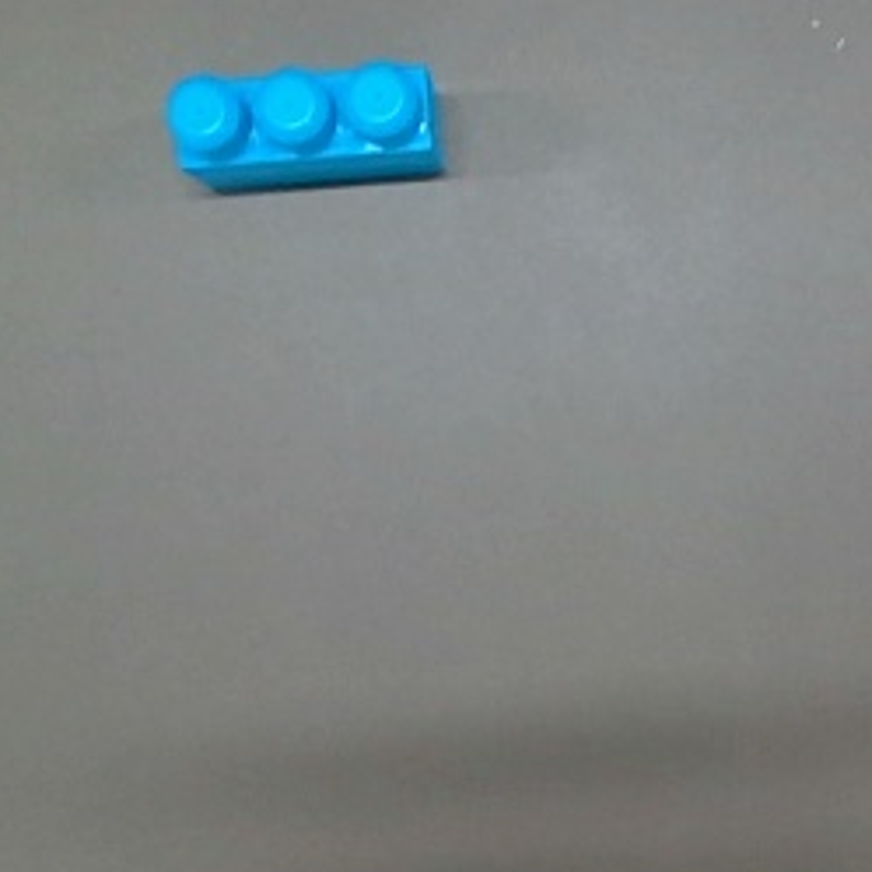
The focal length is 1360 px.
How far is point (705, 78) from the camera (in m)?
0.530
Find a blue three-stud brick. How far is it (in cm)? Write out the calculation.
Position in the image: (295, 127)
Endpoints: (174, 137), (436, 116)
Apparent size = sqrt((436 - 174)^2 + (137 - 116)^2) = 263 px
True size ≈ 9.3 cm
Depth = focal length * true size / apparent size = 1360 * 9.3 / 263 = 48.1 cm
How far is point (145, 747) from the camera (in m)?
0.546
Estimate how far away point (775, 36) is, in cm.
52.9
